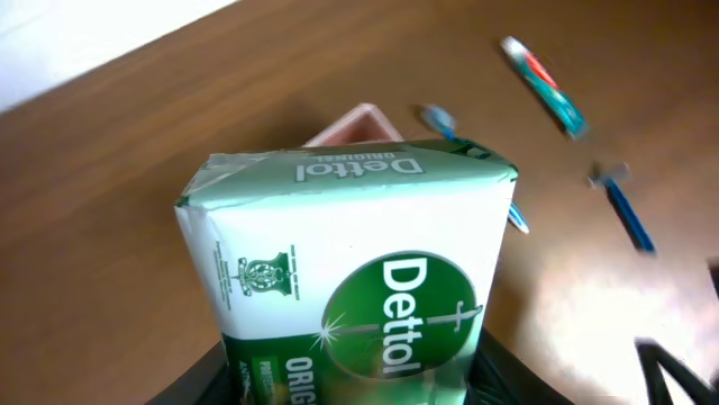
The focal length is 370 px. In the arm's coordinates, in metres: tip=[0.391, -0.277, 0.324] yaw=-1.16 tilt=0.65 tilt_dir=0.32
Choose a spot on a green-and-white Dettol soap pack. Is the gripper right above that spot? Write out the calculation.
Green-and-white Dettol soap pack: at (349, 270)
Going straight down, the gripper lands at: (357, 332)
Error right in the image ≈ -0.003 m
Error up in the image ≈ 0.016 m
Image right, in the arm's axes = (cos(yaw), sin(yaw)) = (cos(-1.16), sin(-1.16)) = (0.399, -0.917)
Image up, in the arm's axes = (-sin(yaw), cos(yaw)) = (0.917, 0.399)
Move = error right · image right + error up · image up = -0.003 · (0.399, -0.917) + 0.016 · (0.917, 0.399) = (0.013, 0.009) m
New position = tip + move = (0.391, -0.277) + (0.013, 0.009) = (0.404, -0.268) m
Length of the move = √(0.013² + 0.009²) = 0.016 m
Lined up (within 0.02 m)? 0.016 < 0.02, so yes
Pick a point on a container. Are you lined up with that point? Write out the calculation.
Container: at (360, 117)
Going straight down, the gripper lands at: (357, 332)
Error right in the image ≈ 0.015 m
Error up in the image ≈ 0.170 m
Image right, in the arm's axes = (cos(yaw), sin(yaw)) = (cos(-1.16), sin(-1.16)) = (0.399, -0.917)
Image up, in the arm's axes = (-sin(yaw), cos(yaw)) = (0.917, 0.399)
Move = error right · image right + error up · image up = 0.015 · (0.399, -0.917) + 0.170 · (0.917, 0.399) = (0.162, 0.054) m
New position = tip + move = (0.391, -0.277) + (0.162, 0.054) = (0.553, -0.223) m
Length of the move = √(0.162² + 0.054²) = 0.171 m
Lined up (within 0.02 m)? 0.171 ≥ 0.02, so no
